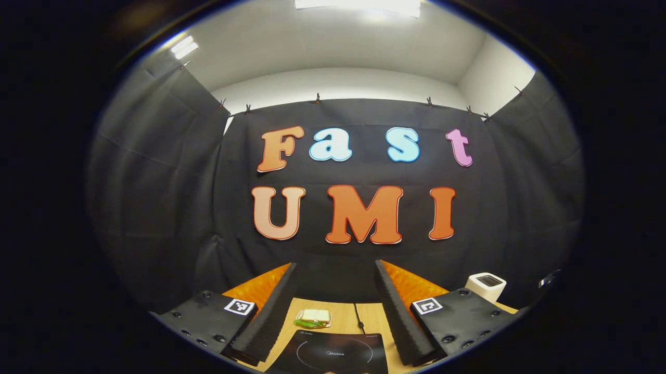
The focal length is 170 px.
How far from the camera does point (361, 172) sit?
77.8 cm

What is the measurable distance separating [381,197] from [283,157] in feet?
1.85

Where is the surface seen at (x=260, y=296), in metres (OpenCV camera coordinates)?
(-0.044, 0.075, 0.073)

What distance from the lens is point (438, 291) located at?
6.7 centimetres

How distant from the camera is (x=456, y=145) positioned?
0.74 metres

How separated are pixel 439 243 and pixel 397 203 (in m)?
0.32

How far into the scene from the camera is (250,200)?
2.730 feet

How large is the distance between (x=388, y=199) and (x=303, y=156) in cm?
49.9

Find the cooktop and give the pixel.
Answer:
(333, 353)

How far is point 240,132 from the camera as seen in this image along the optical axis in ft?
3.02

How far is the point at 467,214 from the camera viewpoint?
2.072ft

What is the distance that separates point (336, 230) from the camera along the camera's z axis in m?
0.72

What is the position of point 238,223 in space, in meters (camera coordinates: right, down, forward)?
(-0.531, 0.225, 0.803)

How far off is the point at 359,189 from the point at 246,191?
618 millimetres

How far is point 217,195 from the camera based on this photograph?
791 mm
